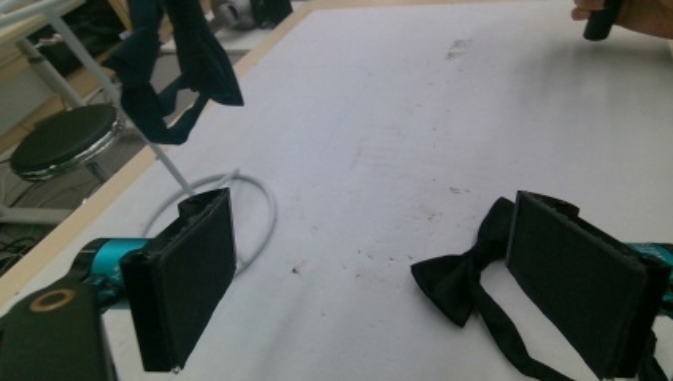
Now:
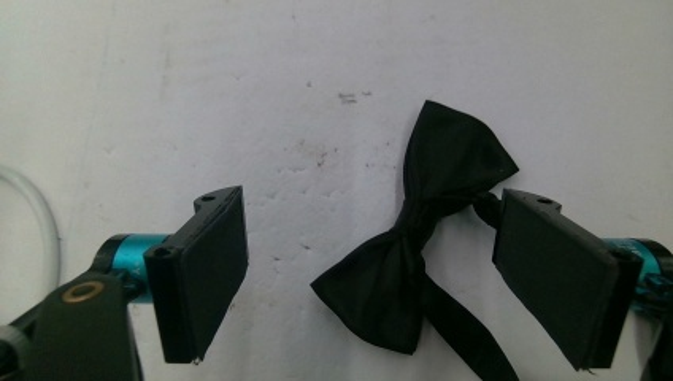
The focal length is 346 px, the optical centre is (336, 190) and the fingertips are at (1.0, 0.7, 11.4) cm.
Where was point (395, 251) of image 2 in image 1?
[463, 264]
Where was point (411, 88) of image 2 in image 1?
[494, 193]
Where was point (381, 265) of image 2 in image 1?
[452, 270]
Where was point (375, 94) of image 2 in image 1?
[471, 192]
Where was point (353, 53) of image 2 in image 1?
[463, 170]
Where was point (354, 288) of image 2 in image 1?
[433, 280]
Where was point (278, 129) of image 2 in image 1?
[410, 197]
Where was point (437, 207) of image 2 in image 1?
[496, 248]
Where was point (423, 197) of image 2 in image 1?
[488, 238]
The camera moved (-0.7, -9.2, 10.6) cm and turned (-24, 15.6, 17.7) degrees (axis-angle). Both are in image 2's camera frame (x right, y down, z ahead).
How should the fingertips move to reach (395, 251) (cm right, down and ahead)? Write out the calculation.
In image 1: (463, 264)
Lens distortion: small
Corrected for the turn = (463, 264) rotated by (24, -15.6, -17.7) degrees = (358, 92)
Shift in y = 92 - 251 = -159 px
Pixels from centre = 92 - 190 = -98 px
Depth = (focal length × move down - pixels from centre × move ahead) / shift = (346 × (-9.2) - (-98) × 10.6) / (-159) = (-3183.2 - (-1038.8)) / (-159) = -2144.4 / (-159) = 13.5 cm
Right of the camera = (x - centre x) × depth / focal length = (395 - 336) × 13.5 / 346 = 2.3 cm
Down from the camera = (y - centre y) × depth / focal length = (251 - 190) × 13.5 / 346 = 2.4 cm
Offset = (right, down, depth) - fingertips = (2.3, 2.4, 13.5) - (1.0, 0.7, 11.4) = (1.3, 1.7, 2.1) cm
If I closed now, would that point be between the fingertips? no
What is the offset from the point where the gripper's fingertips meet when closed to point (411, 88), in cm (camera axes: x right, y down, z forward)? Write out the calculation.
In image 1: (494, 193)
Lens distortion: small
Corrected for the turn = (494, 193) rotated by (24, -15.6, -17.7) degrees = (372, 10)
Shift in y = 10 - 88 = -78 px
Pixels from centre = 10 - 190 = -180 px
Depth = (focal length × move down - pixels from centre × move ahead) / shift = (346 × (-9.2) - (-180) × 10.6) / (-78) = (-3183.2 - (-1908)) / (-78) = -1275.2 / (-78) = 16.3 cm
Right of the camera = (x - centre x) × depth / focal length = (411 - 336) × 16.3 / 346 = 3.5 cm
Down from the camera = (y - centre y) × depth / focal length = (88 - 190) × 16.3 / 346 = -4.8 cm
Offset = (right, down, depth) - fingertips = (3.5, -4.8, 16.3) - (1.0, 0.7, 11.4) = (2.5, -5.5, 4.9) cm
If I closed now, would that point be between the fingertips? no
